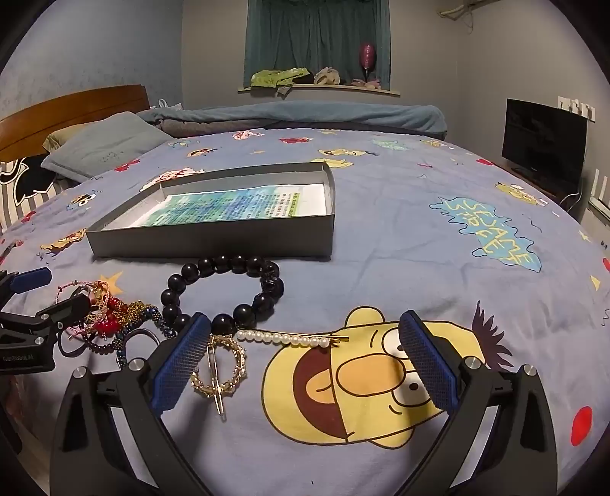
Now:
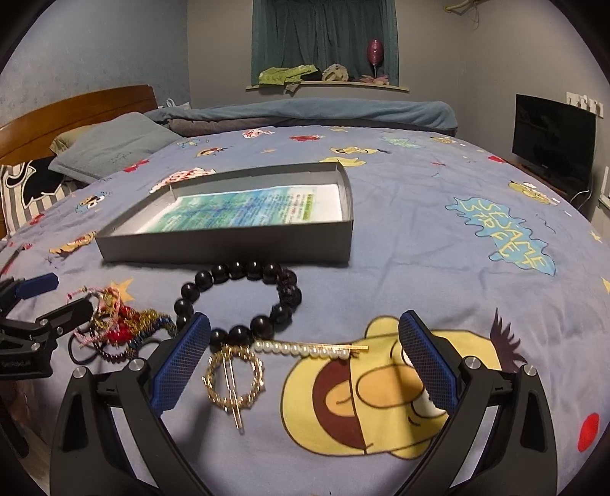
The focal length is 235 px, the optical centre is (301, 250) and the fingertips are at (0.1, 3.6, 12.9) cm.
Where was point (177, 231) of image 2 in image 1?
[167, 225]
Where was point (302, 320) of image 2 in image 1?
[283, 310]
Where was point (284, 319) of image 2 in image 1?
[266, 308]
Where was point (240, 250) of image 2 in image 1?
[226, 244]
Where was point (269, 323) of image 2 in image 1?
[251, 312]
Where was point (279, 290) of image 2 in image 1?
[262, 282]
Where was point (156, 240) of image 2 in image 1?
[146, 235]
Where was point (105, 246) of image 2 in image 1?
[96, 241]
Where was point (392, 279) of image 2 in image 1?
[373, 272]
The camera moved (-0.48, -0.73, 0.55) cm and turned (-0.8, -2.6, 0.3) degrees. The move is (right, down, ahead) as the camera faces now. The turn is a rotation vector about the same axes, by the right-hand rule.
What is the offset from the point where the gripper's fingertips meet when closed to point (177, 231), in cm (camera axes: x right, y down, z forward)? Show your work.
In image 1: (167, 225)
Lens distortion: too large to triangulate
Depth by eye ~ 17.8 cm
Right of the camera ~ -10.5 cm
Down from the camera ~ -1.6 cm
Offset = (right, down, depth) - fingertips = (-10.5, -1.6, 17.8) - (0.1, 3.6, 12.9) = (-10.6, -5.2, 4.9) cm
Would the fingertips close on that exact spot? no
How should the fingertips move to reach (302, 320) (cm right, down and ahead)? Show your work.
In image 1: (283, 310)
Lens distortion: small
Corrected for the turn = (283, 310) rotated by (0.8, 2.6, -0.3) degrees = (294, 306)
Disparity in y = 306 - 320 = -14 px
Pixels from centre = 306 - 250 = 56 px
Depth = (focal length * move down - pixels from centre * move ahead) / disparity = (235 * (-0.73) - 56 * 0.55) / (-14) = (-171.55 - 30.8) / (-14) = -202.35 / (-14) = 14.5 cm
Right of the camera ~ 0.0 cm
Down from the camera ~ 4.5 cm
Offset = (right, down, depth) - fingertips = (0.0, 4.5, 14.5) - (0.1, 3.6, 12.9) = (-0.1, 0.9, 1.6) cm
Would the fingertips close on that exact spot? maybe
